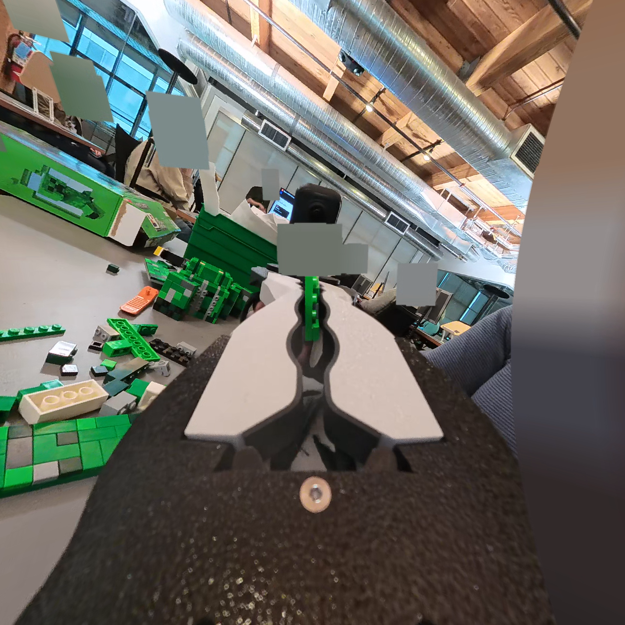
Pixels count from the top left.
The range from the camera to the surface at (x=375, y=16) is two hundred three centimetres.
Comparing how far the surface at (x=237, y=269) and the surface at (x=451, y=34) are from the camera, the farther is the surface at (x=451, y=34).
The distance from the camera to the surface at (x=397, y=315) is two hundred fifty-six centimetres.
The camera is separated from the surface at (x=518, y=55) by two hundred seven centimetres.
The surface at (x=504, y=256) is at a depth of four hundred ninety-four centimetres.
From the viewpoint of this photo, the surface at (x=433, y=89) is two hundred thirty-one centimetres away.
